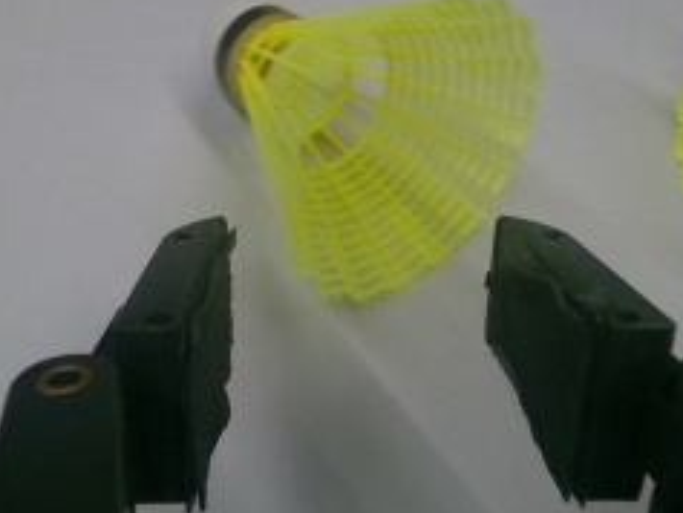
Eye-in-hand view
Question: Which is the more faraway one, pixel [566, 200] or pixel [566, 451]?
(1) pixel [566, 200]
(2) pixel [566, 451]
Answer: 1

Question: At what distance from the camera does pixel [623, 260] appear?
(1) 0.155 m
(2) 0.039 m
(3) 0.078 m
Answer: 1

Question: Along the viewing direction, how far away is pixel [520, 226]?
(1) 0.046 m
(2) 0.010 m
(3) 0.097 m
(4) 0.022 m
Answer: 3

Question: Does the camera see pixel [525, 165] at a greater distance than pixel [321, 378]?
(1) Yes
(2) No
Answer: 1

